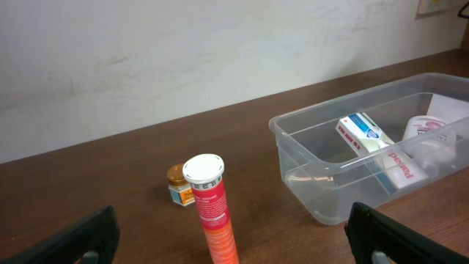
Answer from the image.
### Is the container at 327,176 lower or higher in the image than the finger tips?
The container at 327,176 is higher in the image.

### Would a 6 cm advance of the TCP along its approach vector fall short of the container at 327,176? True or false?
True.

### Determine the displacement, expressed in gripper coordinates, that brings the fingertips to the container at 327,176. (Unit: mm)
Measured from the fingertips in the end effector's frame, the container at 327,176 lies 95 mm right, 75 mm down and 128 mm forward.

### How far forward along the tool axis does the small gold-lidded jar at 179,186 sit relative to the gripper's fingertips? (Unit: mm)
Roughly 193 mm ahead of the tips.

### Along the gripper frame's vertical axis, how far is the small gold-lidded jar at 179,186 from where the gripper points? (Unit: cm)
The up/down move of the end effector in its own frame that lines it up with the small gold-lidded jar at 179,186 is 14.1 cm down.

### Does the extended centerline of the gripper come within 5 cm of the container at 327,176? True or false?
False.

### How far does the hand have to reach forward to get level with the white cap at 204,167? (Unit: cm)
Around 8.2 cm forward.

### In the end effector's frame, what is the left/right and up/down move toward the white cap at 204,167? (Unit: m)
The sideways and vertical offset from the gripper's axis to the white cap at 204,167 is 0.023 m left and 0.033 m down.

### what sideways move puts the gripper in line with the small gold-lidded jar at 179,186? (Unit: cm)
Roughly 7.6 cm left for the small gold-lidded jar at 179,186.

